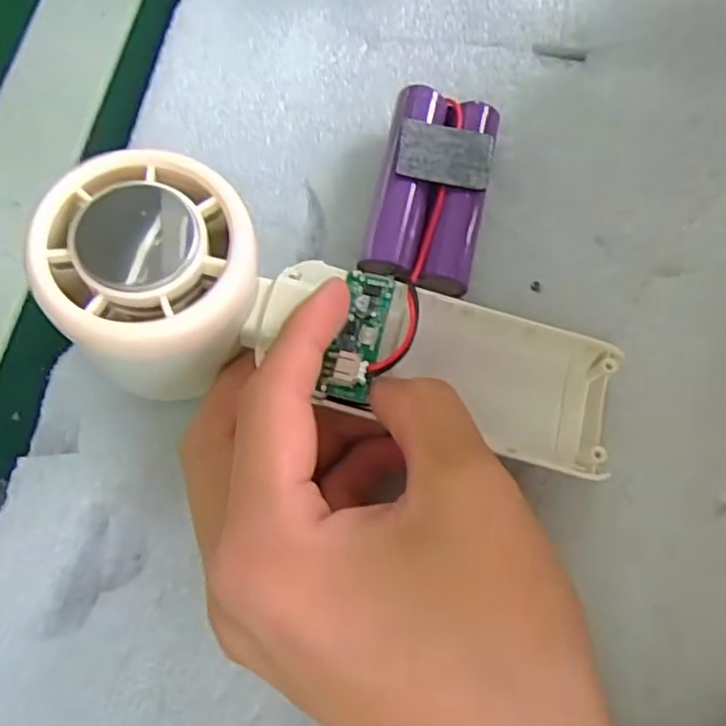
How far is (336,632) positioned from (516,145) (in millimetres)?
178

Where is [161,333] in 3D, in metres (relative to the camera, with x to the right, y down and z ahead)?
(-0.049, -0.007, 0.156)

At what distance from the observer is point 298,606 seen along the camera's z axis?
126 mm

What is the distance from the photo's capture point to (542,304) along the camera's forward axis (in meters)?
0.215

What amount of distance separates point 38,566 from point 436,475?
0.424 ft

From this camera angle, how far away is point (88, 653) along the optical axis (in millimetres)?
185

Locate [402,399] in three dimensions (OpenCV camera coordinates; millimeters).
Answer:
(10, 9, 160)

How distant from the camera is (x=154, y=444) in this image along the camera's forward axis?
200 mm

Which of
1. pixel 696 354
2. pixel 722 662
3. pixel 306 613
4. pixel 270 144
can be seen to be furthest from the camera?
pixel 270 144

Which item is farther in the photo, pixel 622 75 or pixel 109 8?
pixel 109 8

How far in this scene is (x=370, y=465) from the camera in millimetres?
193

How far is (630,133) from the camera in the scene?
23.3 cm

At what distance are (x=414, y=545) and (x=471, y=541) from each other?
0.012 m

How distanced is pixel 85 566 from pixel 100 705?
3.9 cm

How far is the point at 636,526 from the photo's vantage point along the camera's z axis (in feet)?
0.635

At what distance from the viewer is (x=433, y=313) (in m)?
0.198

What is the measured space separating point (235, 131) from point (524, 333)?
12.7cm

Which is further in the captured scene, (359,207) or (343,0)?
(343,0)

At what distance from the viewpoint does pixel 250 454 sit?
13.8 centimetres

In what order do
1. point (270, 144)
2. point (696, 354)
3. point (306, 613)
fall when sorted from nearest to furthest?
point (306, 613) → point (696, 354) → point (270, 144)

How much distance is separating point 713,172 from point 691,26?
0.207 feet

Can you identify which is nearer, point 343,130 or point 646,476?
point 646,476

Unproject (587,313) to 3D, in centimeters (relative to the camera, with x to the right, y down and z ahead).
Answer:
(7.5, -1.7, 21.4)
